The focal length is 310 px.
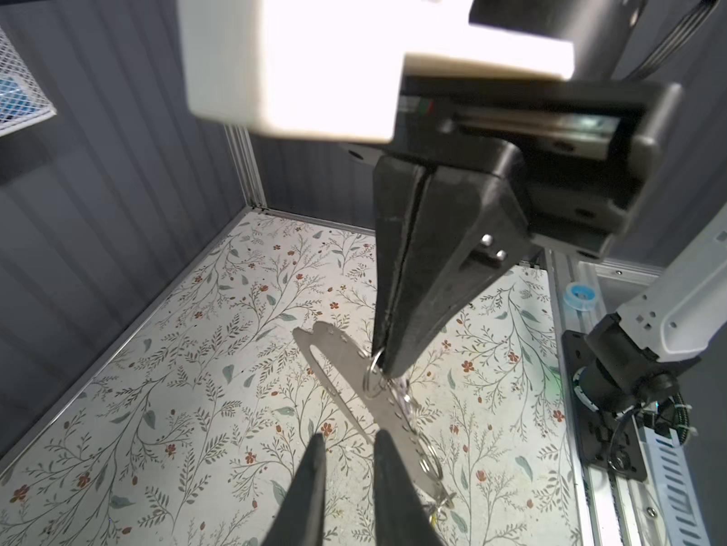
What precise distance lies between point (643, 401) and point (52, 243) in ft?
2.634

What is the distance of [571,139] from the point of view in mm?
84

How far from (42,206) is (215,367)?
322 mm

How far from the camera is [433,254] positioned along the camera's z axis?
0.102 metres

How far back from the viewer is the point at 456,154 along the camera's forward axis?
0.308 feet

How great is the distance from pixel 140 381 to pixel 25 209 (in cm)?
27.5

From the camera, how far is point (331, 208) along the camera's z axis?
31.45 inches

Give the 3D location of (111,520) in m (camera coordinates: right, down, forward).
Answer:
(-0.307, 0.280, 0.355)

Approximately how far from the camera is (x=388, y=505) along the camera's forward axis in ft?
0.220

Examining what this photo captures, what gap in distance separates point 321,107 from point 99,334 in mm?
671

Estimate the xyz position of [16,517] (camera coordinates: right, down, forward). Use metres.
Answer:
(-0.427, 0.280, 0.353)

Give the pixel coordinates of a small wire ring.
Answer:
(372, 378)

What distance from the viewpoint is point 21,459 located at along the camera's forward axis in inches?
15.49

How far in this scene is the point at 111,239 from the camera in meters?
0.501

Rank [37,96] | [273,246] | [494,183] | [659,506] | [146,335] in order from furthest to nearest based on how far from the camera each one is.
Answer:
1. [273,246]
2. [146,335]
3. [659,506]
4. [37,96]
5. [494,183]

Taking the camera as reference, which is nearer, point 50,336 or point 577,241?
point 577,241

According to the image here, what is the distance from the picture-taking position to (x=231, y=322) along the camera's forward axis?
0.551 metres
